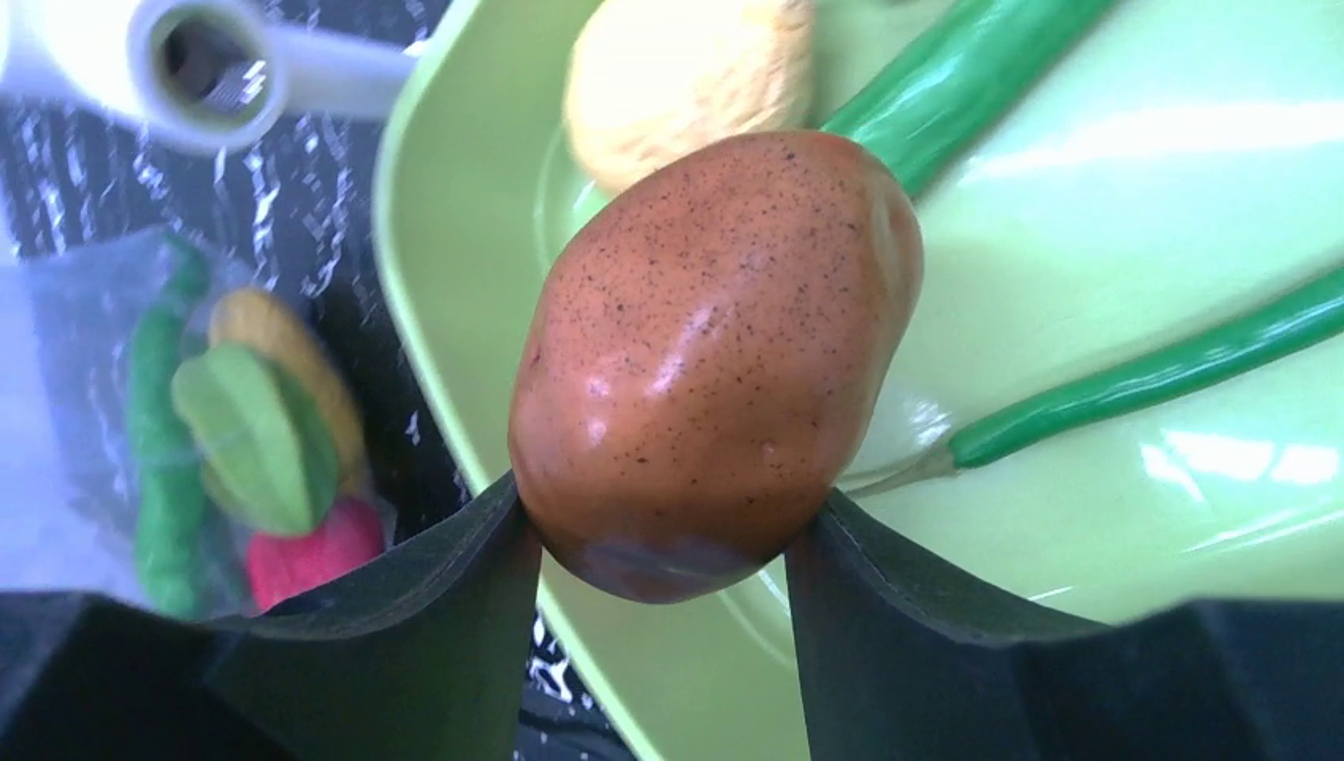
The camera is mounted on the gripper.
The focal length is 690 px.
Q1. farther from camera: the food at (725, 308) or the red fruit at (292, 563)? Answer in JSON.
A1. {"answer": "red fruit"}

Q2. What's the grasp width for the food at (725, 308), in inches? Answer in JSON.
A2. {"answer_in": 2.1}

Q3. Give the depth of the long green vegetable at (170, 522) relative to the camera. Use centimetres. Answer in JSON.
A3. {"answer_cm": 29.9}

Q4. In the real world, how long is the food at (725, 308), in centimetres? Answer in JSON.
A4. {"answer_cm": 7.8}

